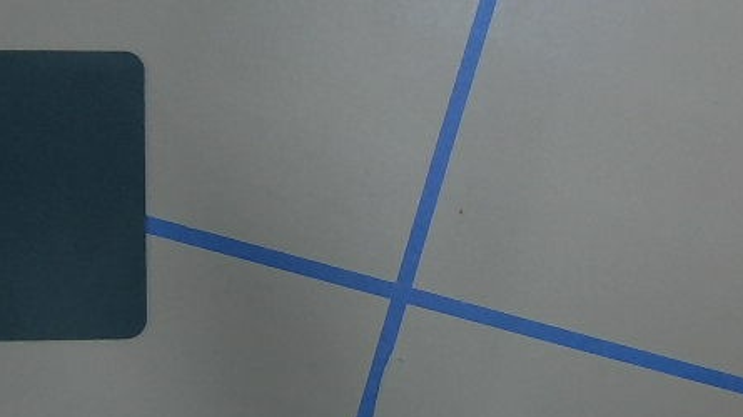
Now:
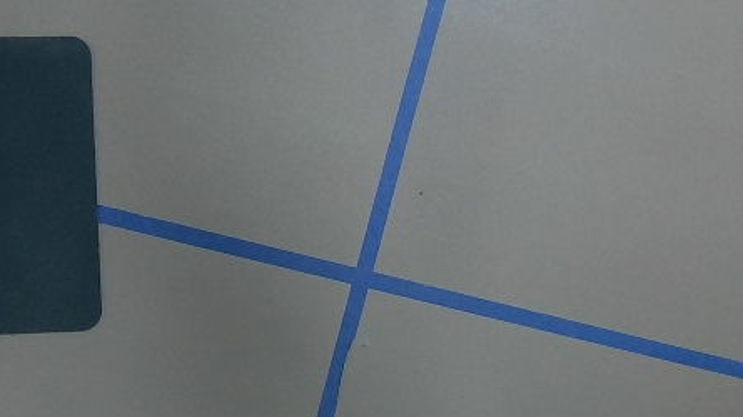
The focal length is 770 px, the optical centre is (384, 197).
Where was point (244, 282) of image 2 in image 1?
[286, 295]
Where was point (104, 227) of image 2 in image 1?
[153, 238]
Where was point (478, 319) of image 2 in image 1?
[514, 337]
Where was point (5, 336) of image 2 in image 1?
[53, 342]
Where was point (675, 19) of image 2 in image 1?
[713, 46]
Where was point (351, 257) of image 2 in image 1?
[391, 273]
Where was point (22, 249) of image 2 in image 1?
[72, 257]
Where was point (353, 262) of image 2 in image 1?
[392, 278]
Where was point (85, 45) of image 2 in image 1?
[139, 60]
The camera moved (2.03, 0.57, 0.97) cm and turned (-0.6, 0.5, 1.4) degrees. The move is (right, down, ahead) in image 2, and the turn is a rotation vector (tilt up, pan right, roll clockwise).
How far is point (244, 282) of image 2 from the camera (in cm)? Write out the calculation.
Same point in image 1: (286, 295)
Lens distortion: small
With the camera's turn undone = (286, 295) rotated by (0.6, -0.5, -1.4) degrees = (282, 289)
Parallax in x = 282 - 244 = 38 px
Pixels from centre = 282 - 384 = -102 px
Depth = (focal length · move right - pixels from centre · move ahead) / parallax = (770 · 2.03 - (-102) · 0.97) / 38 = (1563.1 - (-98.94)) / 38 = 1662.04 / 38 = 43.7 cm
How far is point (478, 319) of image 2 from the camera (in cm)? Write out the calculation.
Same point in image 1: (514, 337)
Lens distortion: small
With the camera's turn undone = (514, 337) rotated by (0.6, -0.5, -1.4) degrees = (510, 325)
Parallax in x = 510 - 478 = 32 px
Pixels from centre = 510 - 384 = 126 px
Depth = (focal length · move right - pixels from centre · move ahead) / parallax = (770 · 2.03 - 126 · 0.97) / 32 = (1563.1 - 122.22) / 32 = 1440.88 / 32 = 45.0 cm
